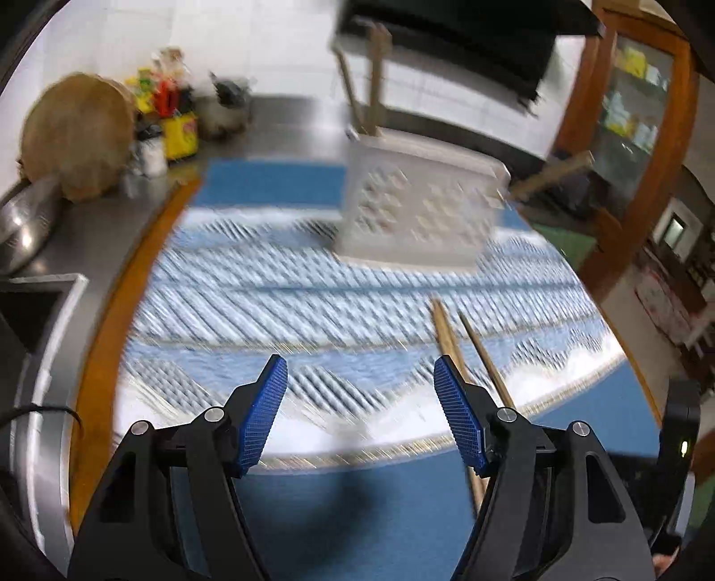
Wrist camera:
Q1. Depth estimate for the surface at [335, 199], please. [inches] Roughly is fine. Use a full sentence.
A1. The surface at [335, 199] appears at a camera distance of 17 in.

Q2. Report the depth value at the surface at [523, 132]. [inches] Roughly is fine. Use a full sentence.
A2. The camera is separated from the surface at [523, 132] by 41 in.

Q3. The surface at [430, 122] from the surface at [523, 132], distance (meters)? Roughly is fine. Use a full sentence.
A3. A straight line from the surface at [430, 122] to the surface at [523, 132] would be 0.55 m long.

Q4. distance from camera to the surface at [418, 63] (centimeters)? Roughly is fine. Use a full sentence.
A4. In this image, the depth of the surface at [418, 63] is roughly 77 cm.

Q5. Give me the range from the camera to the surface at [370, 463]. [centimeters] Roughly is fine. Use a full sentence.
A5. The estimated depth of the surface at [370, 463] from the camera is 17 cm.

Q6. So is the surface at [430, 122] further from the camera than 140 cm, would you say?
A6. No.

